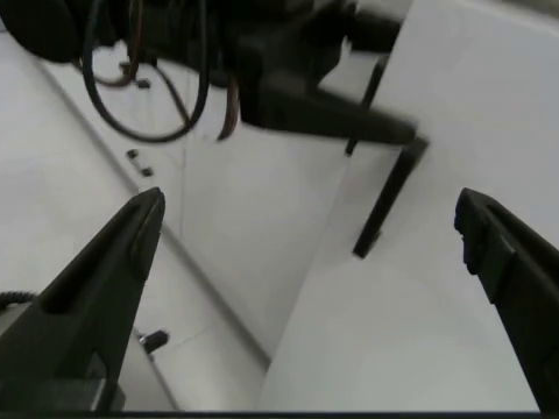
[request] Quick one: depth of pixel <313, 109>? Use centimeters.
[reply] 19.0
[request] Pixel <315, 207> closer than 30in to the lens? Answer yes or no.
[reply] yes
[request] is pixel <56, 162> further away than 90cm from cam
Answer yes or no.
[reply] yes
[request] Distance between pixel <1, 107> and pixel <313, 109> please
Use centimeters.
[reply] 148.7
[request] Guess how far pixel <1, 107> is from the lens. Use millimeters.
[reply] 1291
